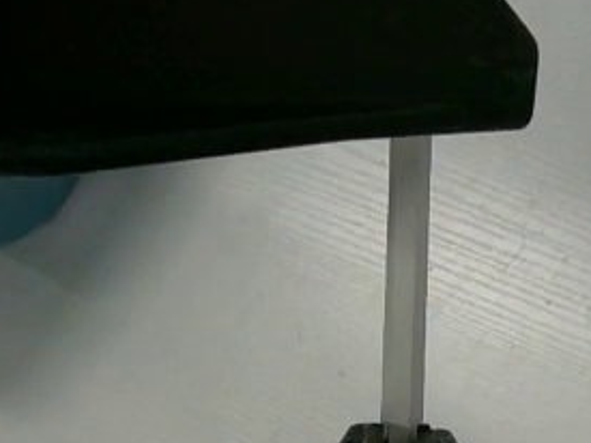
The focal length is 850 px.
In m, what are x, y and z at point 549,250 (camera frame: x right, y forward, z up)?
(0.108, 0.355, -0.012)

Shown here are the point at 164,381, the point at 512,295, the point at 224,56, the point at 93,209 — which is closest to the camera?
the point at 224,56

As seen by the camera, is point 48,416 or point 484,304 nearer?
point 484,304

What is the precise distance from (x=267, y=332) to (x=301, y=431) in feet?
0.16

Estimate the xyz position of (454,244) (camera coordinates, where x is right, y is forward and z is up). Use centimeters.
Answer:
(7.0, 37.0, -1.0)

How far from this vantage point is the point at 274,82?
0.350 ft

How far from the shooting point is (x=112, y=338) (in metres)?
0.41

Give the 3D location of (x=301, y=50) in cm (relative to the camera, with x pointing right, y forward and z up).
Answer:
(0.1, 10.7, 2.1)

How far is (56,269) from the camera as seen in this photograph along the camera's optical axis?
435 millimetres

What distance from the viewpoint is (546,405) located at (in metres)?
0.33

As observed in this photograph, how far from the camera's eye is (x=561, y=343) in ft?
1.10

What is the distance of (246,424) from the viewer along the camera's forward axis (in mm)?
369

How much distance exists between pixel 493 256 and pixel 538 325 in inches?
1.46

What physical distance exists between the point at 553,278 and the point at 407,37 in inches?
10.28

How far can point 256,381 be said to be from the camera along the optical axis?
375 mm

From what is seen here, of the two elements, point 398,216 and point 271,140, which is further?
point 398,216

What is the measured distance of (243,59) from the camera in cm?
10.5

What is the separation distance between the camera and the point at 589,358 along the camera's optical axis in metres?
0.33

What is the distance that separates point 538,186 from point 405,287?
0.809ft

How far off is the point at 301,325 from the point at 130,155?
0.28m

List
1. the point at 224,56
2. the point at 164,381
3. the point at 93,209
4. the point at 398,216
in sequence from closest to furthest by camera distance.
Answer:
1. the point at 224,56
2. the point at 398,216
3. the point at 164,381
4. the point at 93,209

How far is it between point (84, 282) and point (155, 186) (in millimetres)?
59

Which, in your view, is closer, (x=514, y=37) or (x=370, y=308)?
(x=514, y=37)
